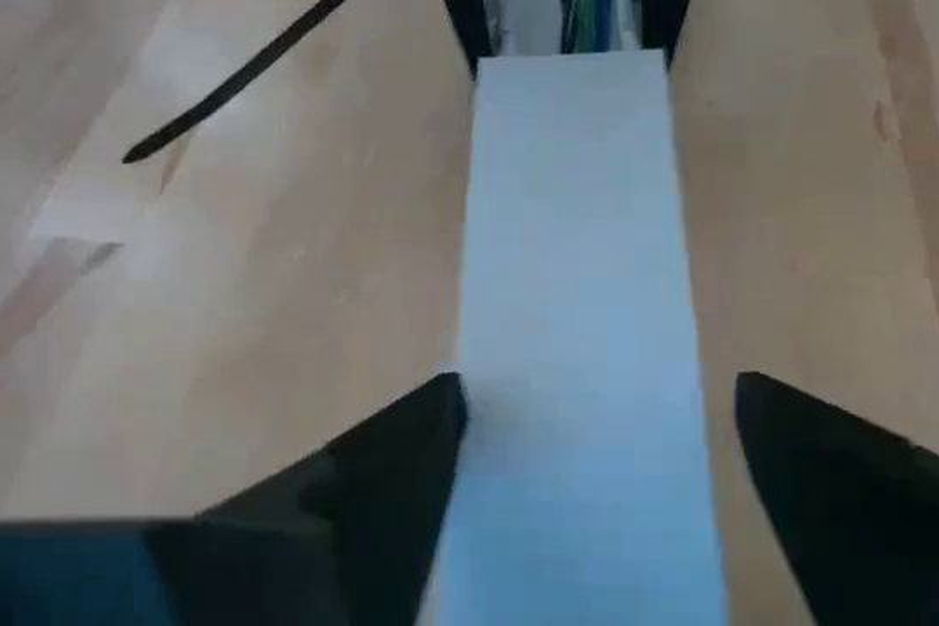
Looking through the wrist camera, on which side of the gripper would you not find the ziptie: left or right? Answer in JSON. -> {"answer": "right"}
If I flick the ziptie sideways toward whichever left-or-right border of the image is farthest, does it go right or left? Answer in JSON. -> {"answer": "right"}
